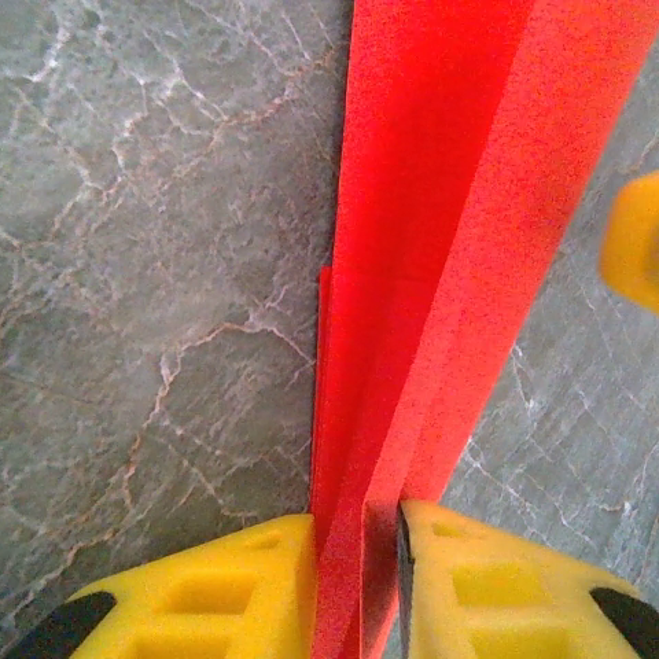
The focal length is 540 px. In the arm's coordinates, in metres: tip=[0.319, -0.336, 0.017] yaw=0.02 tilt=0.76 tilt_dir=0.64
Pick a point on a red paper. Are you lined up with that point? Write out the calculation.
Red paper: pixel (483, 106)
Spot straight below the gripper: (354, 530)
Error right in the picture ≈ 0.024 m
Error up in the picture ≈ 0.076 m
Picture right, in the arm's axes = (cos(yaw), sin(yaw)) = (cos(0.02), sin(0.02)) = (1.000, 0.020)
Picture up, in the arm's axes = (-sin(yaw), cos(yaw)) = (-0.020, 1.000)
Move = error right × picture right + error up × picture up = 0.024 × (1.000, 0.020) + 0.076 × (-0.020, 1.000) = (0.022, 0.076) m
Goal = tip + move = (0.319, -0.336) + (0.022, 0.076) = (0.341, -0.260) m
Distance to move = √(0.022² + 0.076²) = 0.079 m
Lined up (within 0.02 m)? 0.079 ≥ 0.02, so no
